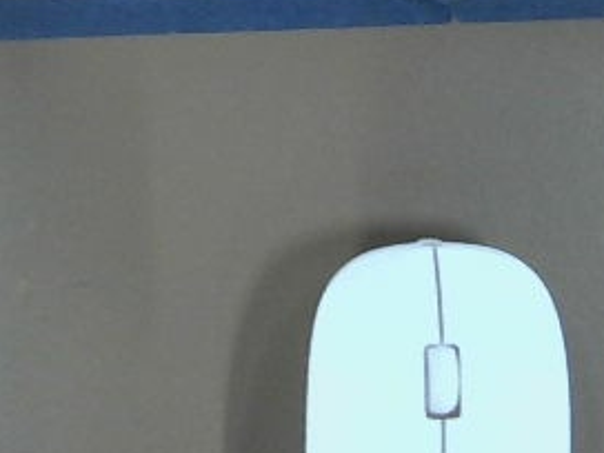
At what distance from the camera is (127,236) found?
0.764 ft

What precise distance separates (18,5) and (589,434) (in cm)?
16.6

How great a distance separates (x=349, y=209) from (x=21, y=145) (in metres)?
0.075

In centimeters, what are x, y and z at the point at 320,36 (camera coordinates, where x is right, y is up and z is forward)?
(0.4, 4.2, 22.6)

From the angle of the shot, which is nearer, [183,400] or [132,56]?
[132,56]

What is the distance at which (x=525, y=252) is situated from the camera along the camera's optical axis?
0.794 feet

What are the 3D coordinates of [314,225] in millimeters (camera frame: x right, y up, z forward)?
(3, 0, 236)

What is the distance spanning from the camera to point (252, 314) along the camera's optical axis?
0.787ft

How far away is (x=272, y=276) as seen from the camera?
23.8cm

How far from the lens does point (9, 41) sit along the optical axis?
0.220m

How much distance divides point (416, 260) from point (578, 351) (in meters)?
0.051

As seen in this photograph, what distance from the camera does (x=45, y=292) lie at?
9.22 inches

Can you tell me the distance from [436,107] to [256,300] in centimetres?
6.0

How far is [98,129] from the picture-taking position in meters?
0.226

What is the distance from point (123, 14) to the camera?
221 millimetres

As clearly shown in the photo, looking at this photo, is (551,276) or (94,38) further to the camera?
(551,276)

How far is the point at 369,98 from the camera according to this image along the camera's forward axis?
230 millimetres

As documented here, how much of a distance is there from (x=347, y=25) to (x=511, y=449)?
0.321ft

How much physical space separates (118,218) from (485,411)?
0.090 meters

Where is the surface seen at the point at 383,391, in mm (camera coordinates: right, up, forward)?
(17, -35, 223)
